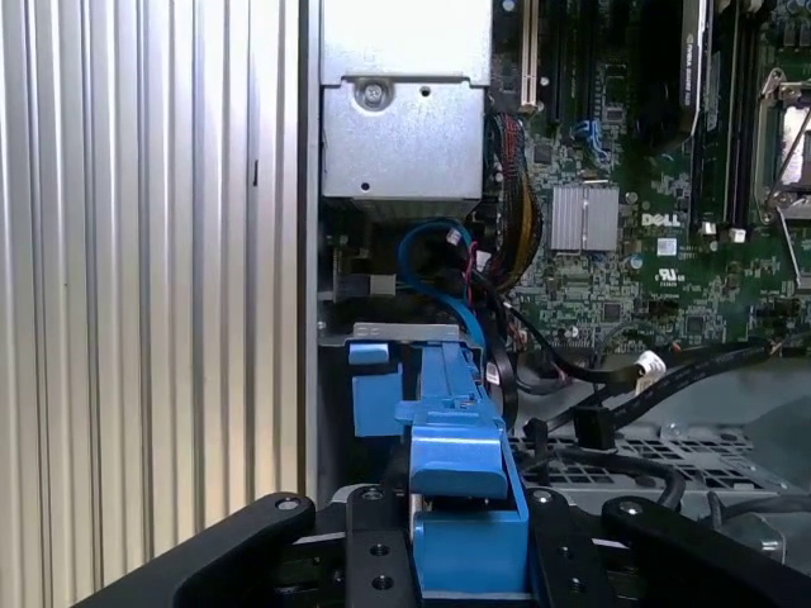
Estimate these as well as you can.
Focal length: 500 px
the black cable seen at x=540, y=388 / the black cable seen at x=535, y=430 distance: 2.3 inches
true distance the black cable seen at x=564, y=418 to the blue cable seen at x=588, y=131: 7.5 inches
